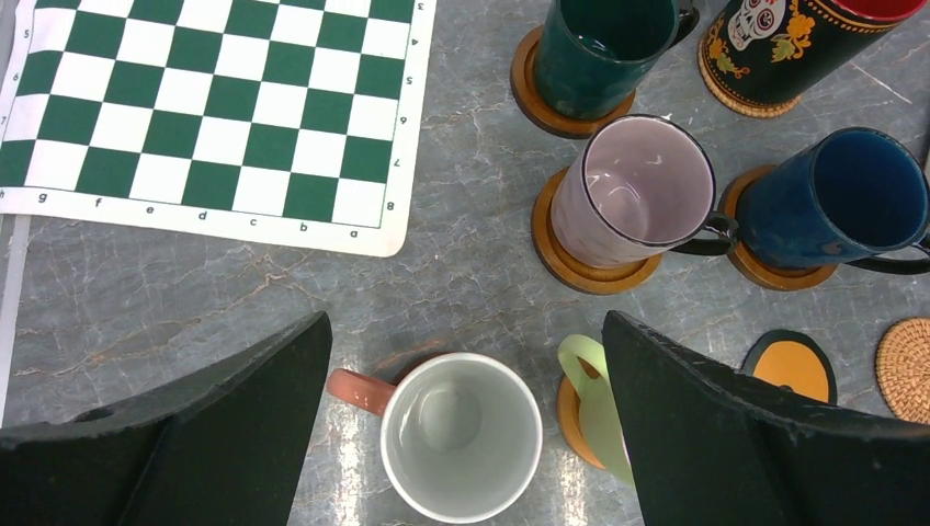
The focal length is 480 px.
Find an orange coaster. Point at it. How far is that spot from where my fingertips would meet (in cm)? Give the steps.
Where the fingertips would meet: at (466, 323), depth: about 14.9 cm
Orange coaster: at (566, 402), depth: about 34.7 cm
Forward = object depth - fingertip depth = 34.7 - 14.9 = 19.8 cm
Right of the fingertips: about 7.0 cm
Down from the fingertips: about 8.2 cm
Straight-line distance = sqrt(forward^2 + right^2 + down^2) = sqrt(19.8^2 + 7.0^2 + 8.2^2) = 22.5 cm
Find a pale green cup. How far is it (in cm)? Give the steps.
Location: (602, 432)
Edge pixels: (576, 335), (608, 470)
Span in the image = sqrt((608 - 576)^2 + (470 - 335)^2) = 139 px
Physical span: about 8.2 cm
Depth = focal length * physical span / span in the image = 480 * 8.2 / 139 = 28.3 cm
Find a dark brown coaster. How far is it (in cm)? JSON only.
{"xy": [573, 128], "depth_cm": 39.3}
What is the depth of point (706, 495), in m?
0.09
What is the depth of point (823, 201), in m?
0.39
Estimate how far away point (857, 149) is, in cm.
33.6
